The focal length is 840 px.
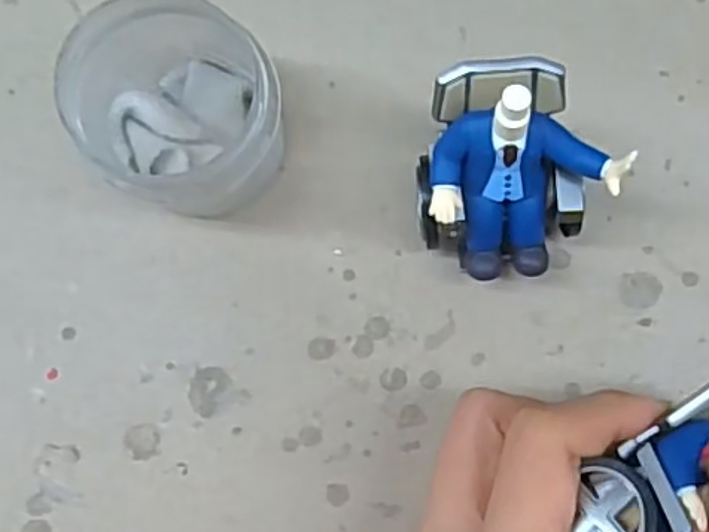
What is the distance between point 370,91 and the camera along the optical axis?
0.270 m

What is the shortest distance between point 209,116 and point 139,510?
0.115m

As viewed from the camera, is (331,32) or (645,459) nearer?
(645,459)

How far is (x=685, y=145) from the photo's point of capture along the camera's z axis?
25.7 centimetres

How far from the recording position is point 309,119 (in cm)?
26.9

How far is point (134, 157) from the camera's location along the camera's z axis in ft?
0.825

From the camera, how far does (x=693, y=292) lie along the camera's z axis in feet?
0.817

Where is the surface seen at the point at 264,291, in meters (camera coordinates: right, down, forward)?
(-0.026, 0.008, 0.261)

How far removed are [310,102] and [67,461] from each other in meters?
0.128

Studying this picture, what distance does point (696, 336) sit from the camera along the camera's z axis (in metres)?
0.247

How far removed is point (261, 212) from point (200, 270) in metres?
0.025

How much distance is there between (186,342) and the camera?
26.1 centimetres

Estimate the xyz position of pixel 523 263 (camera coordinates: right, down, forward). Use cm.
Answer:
(4.9, -0.1, 23.9)

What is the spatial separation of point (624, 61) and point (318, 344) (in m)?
0.133

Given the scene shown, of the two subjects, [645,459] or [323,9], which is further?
[323,9]

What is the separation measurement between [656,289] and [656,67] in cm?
7.3

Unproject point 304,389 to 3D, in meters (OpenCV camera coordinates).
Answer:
(-0.014, 0.037, 0.255)

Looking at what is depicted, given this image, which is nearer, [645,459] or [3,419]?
[645,459]

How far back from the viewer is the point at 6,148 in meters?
0.277

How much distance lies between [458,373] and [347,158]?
0.075 m

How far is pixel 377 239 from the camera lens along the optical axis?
0.858ft
